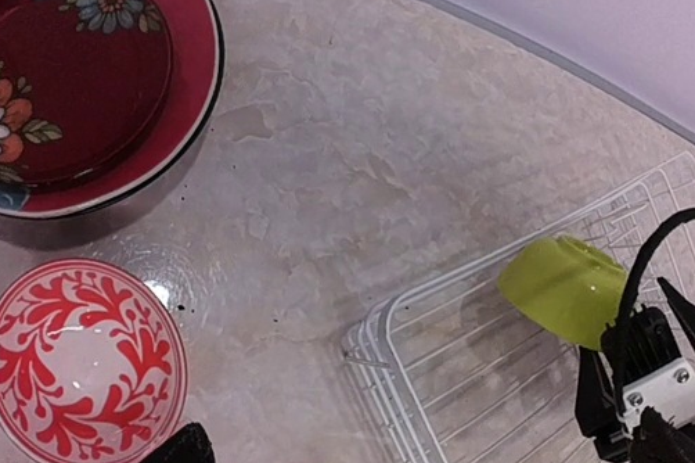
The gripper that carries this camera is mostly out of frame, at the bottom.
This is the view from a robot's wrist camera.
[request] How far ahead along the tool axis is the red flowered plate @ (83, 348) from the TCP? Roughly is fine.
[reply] 11 centimeters
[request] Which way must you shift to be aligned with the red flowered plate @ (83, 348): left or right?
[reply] Left
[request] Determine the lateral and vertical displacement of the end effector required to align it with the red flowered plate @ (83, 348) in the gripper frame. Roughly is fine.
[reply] 20 centimeters to the left, then 9 centimeters down
